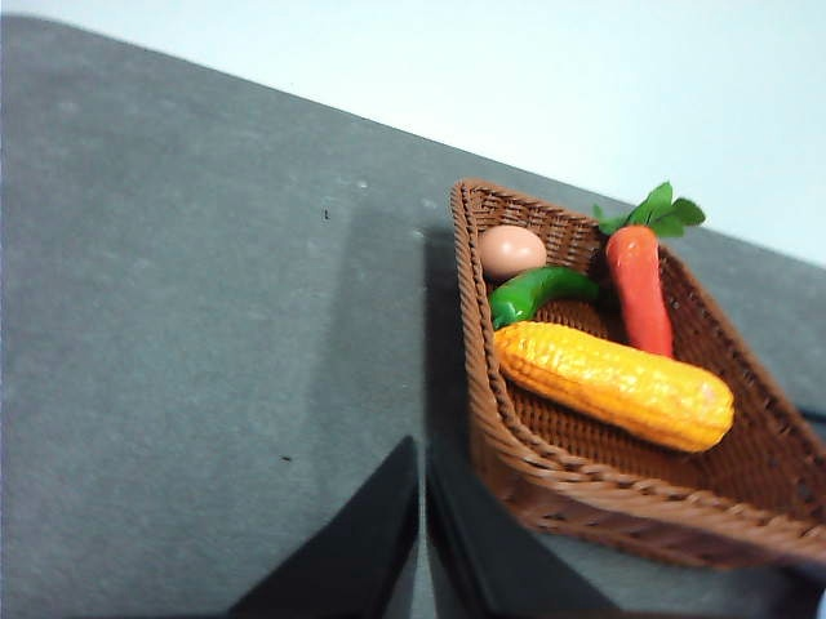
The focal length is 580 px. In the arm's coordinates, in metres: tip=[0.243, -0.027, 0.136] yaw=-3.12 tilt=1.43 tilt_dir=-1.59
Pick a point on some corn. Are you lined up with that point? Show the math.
Corn: at (612, 383)
Spot straight below the gripper: below the image
Offset right in the image: about 0.126 m
Offset up in the image: about 0.160 m
Image right, in the arm's axes = (cos(yaw), sin(yaw)) = (cos(-3.12), sin(-3.12)) = (-1.000, -0.022)
Image up, in the arm's axes = (-sin(yaw), cos(yaw)) = (0.022, -1.000)
Move = offset right * image right + offset up * image up = 0.126 * (-1.000, -0.022) + 0.160 * (0.022, -1.000) = (-0.122, -0.163) m
Goal = tip + move = (0.243, -0.027) + (-0.122, -0.163) = (0.121, -0.190) m
Length of the move = sqrt((-0.122)^2 + (-0.163)^2) = 0.204 m
Lined up (within 0.02 m)? 0.204 >= 0.02, so no
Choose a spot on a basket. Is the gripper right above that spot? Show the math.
Basket: at (515, 453)
Spot straight below the gripper: below the image
Offset right in the image: about 0.055 m
Offset up in the image: about 0.073 m
Image right, in the arm's axes = (cos(yaw), sin(yaw)) = (cos(-3.12), sin(-3.12)) = (-1.000, -0.022)
Image up, in the arm's axes = (-sin(yaw), cos(yaw)) = (0.022, -1.000)
Move = offset right * image right + offset up * image up = 0.055 * (-1.000, -0.022) + 0.073 * (0.022, -1.000) = (-0.053, -0.074) m
Goal = tip + move = (0.243, -0.027) + (-0.053, -0.074) = (0.190, -0.101) m
Length of the move = sqrt((-0.053)^2 + (-0.074)^2) = 0.091 m
Lined up (within 0.02 m)? 0.091 >= 0.02, so no
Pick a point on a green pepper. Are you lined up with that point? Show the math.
Green pepper: at (536, 295)
Spot straight below the gripper: below the image
Offset right in the image: about 0.099 m
Offset up in the image: about 0.250 m
Image right, in the arm's axes = (cos(yaw), sin(yaw)) = (cos(-3.12), sin(-3.12)) = (-1.000, -0.022)
Image up, in the arm's axes = (-sin(yaw), cos(yaw)) = (0.022, -1.000)
Move = offset right * image right + offset up * image up = 0.099 * (-1.000, -0.022) + 0.250 * (0.022, -1.000) = (-0.093, -0.252) m
Goal = tip + move = (0.243, -0.027) + (-0.093, -0.252) = (0.150, -0.279) m
Length of the move = sqrt((-0.093)^2 + (-0.252)^2) = 0.269 m
Lined up (within 0.02 m)? 0.269 >= 0.02, so no
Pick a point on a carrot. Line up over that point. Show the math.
Carrot: at (640, 290)
Spot straight below the gripper: below the image
Offset right in the image: about 0.179 m
Offset up in the image: about 0.280 m
Image right, in the arm's axes = (cos(yaw), sin(yaw)) = (cos(-3.12), sin(-3.12)) = (-1.000, -0.022)
Image up, in the arm's axes = (-sin(yaw), cos(yaw)) = (0.022, -1.000)
Move = offset right * image right + offset up * image up = 0.179 * (-1.000, -0.022) + 0.280 * (0.022, -1.000) = (-0.173, -0.284) m
Goal = tip + move = (0.243, -0.027) + (-0.173, -0.284) = (0.070, -0.311) m
Length of the move = sqrt((-0.173)^2 + (-0.284)^2) = 0.333 m
Lined up already (within 0.02 m)? 0.333 >= 0.02, so no
